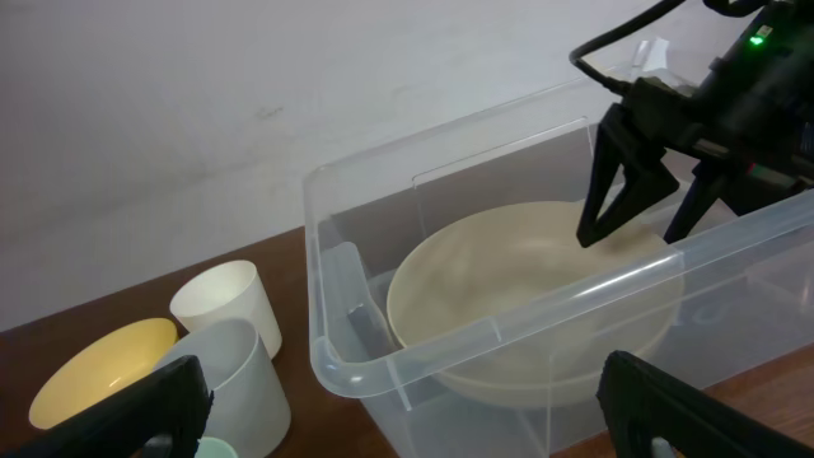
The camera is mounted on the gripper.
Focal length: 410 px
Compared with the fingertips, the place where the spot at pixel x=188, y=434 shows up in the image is lower.
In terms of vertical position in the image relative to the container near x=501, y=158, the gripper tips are further down.
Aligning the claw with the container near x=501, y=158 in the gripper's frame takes 3.7 in to the right and 1.8 in down.
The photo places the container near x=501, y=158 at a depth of 16.4 in.
